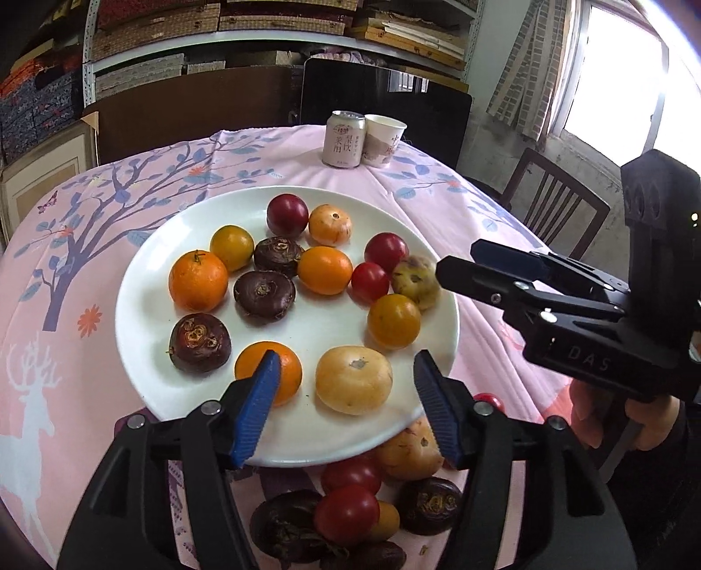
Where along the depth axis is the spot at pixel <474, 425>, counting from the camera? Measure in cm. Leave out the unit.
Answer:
6.6
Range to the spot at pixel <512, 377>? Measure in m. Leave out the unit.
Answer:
0.189
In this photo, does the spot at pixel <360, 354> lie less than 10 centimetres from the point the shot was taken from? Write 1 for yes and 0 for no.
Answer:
0
